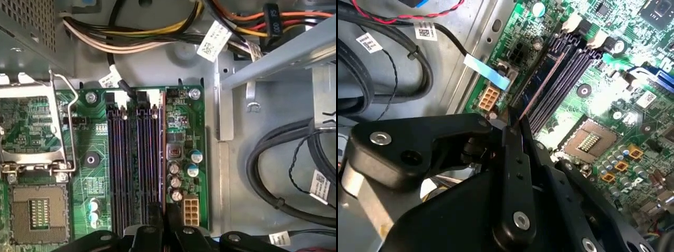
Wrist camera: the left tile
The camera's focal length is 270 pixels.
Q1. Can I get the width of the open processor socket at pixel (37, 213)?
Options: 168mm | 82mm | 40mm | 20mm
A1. 40mm

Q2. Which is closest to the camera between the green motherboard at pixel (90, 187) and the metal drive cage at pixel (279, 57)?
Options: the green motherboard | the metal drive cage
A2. the metal drive cage

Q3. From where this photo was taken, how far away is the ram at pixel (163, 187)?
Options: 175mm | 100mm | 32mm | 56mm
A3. 175mm

